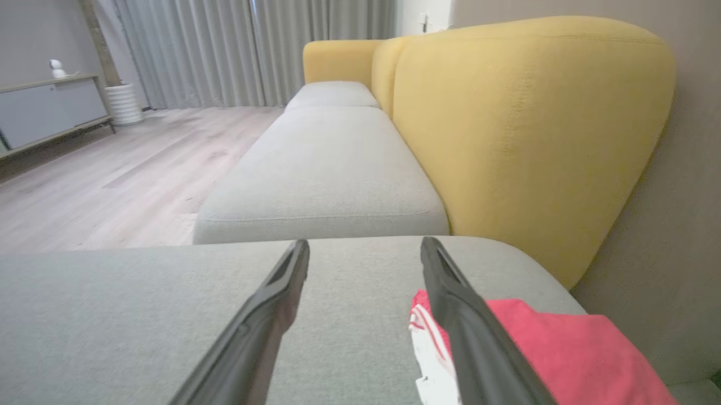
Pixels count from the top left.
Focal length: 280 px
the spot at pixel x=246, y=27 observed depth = 2.951 metres
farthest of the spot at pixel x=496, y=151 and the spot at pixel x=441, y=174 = the spot at pixel x=441, y=174
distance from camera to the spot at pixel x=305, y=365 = 0.250 metres
